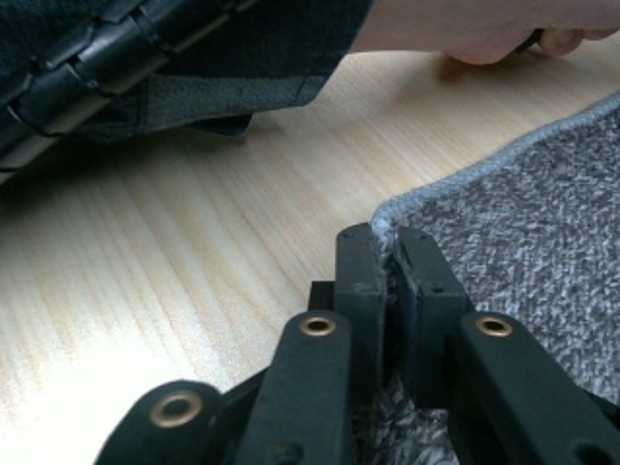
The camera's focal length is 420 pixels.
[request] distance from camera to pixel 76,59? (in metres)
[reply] 0.089
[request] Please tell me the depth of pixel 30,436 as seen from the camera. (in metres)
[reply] 0.097
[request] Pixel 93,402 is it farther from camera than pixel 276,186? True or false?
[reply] False.
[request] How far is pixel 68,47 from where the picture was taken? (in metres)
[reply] 0.089
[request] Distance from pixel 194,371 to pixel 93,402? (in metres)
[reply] 0.023
